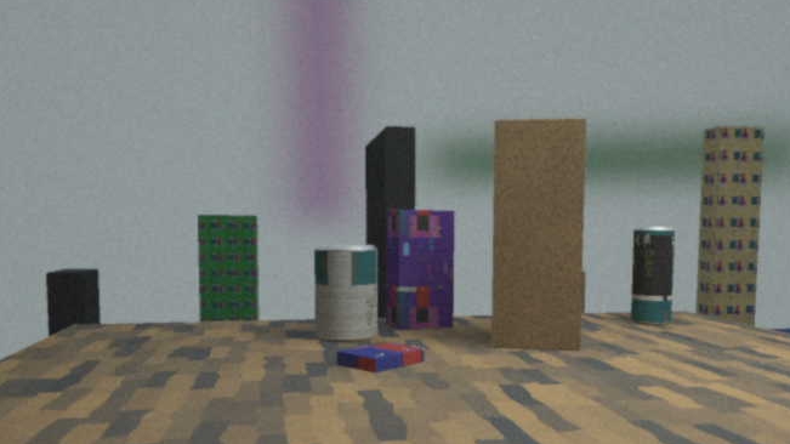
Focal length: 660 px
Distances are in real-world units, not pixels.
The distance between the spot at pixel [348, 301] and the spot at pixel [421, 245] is 5.8 inches.
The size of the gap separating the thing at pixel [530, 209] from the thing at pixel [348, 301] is 5.4 inches.
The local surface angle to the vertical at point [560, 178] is 0°.
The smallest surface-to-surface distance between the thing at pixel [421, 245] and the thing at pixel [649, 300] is 10.0 inches.
